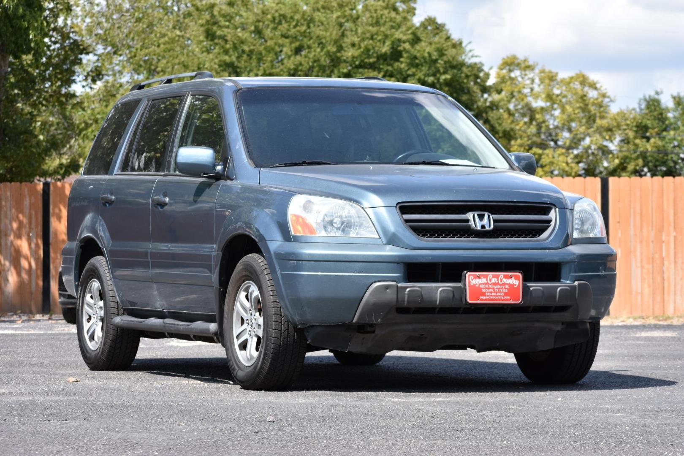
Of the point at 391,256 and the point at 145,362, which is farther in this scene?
the point at 145,362

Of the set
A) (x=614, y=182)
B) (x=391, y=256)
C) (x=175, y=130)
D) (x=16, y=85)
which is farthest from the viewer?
(x=16, y=85)

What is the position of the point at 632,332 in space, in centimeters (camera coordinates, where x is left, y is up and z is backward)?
(-325, -117, -1362)

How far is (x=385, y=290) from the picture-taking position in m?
6.74

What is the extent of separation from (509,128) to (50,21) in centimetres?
2989

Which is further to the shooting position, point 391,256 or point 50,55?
point 50,55

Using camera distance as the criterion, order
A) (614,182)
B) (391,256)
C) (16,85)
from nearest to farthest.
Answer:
(391,256) < (614,182) < (16,85)

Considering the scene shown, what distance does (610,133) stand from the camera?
7862 centimetres

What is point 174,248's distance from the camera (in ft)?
26.9

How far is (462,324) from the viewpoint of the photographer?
7.02 metres

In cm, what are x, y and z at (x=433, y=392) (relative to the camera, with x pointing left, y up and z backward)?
(-55, -100, -736)

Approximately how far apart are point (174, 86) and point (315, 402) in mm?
3236

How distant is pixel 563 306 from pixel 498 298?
545 millimetres

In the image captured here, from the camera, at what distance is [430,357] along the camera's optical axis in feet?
35.3

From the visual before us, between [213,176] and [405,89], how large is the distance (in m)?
1.76

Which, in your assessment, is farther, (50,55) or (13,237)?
(50,55)

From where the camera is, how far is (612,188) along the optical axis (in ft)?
54.0

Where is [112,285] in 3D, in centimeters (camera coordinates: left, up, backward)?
(171, -43, -906)

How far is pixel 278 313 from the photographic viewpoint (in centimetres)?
700

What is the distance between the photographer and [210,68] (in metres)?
42.6

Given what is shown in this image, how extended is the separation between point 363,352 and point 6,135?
1436 cm

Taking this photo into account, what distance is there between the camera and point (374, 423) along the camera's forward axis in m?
5.77

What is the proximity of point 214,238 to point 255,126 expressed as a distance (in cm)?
80
